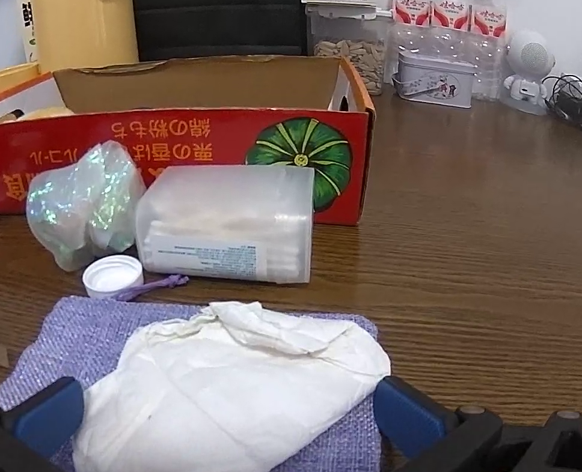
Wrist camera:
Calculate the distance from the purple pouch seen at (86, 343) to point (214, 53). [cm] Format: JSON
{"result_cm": 54.9}
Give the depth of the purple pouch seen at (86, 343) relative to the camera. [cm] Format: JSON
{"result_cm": 16.6}
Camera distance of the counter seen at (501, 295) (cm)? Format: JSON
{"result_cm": 21.6}
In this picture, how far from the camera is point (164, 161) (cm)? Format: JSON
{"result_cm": 25.1}
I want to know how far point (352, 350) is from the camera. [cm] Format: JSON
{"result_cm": 14.6}
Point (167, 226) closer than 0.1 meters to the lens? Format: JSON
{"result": false}
